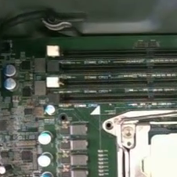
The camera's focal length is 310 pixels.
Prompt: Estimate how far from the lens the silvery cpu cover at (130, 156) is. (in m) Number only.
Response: 0.209

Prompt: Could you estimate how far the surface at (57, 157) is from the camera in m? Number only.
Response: 0.216

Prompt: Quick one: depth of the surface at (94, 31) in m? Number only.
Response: 0.220

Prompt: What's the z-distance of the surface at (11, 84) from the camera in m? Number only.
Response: 0.212

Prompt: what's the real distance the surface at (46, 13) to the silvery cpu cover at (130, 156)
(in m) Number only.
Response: 0.107

